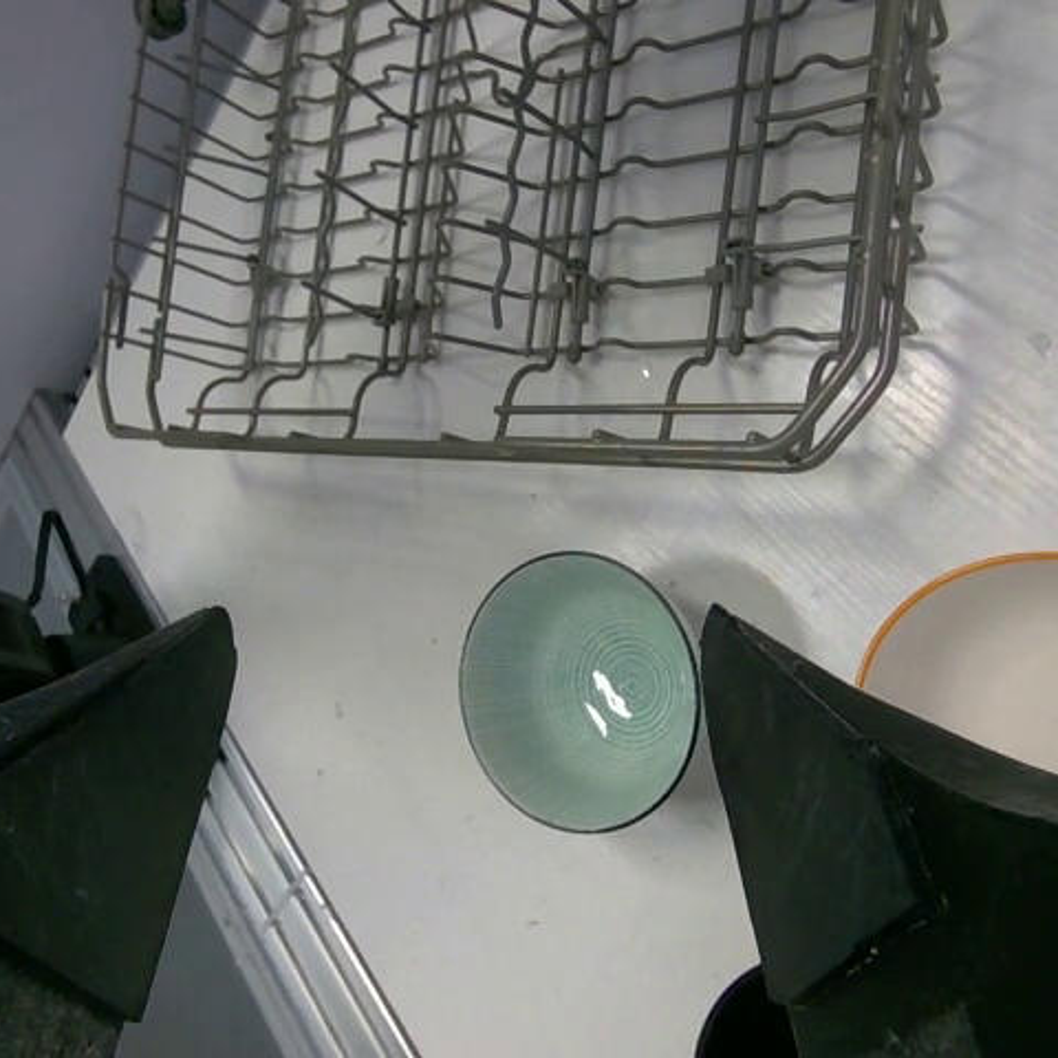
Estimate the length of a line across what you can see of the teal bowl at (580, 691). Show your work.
Actual span ≈ 11.2 cm
Opposite edges: (579, 552), (579, 832)
Apparent span = 832 - 552 = 280 px
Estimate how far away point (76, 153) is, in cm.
65.0
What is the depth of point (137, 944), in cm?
11.1
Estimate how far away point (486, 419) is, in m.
0.463
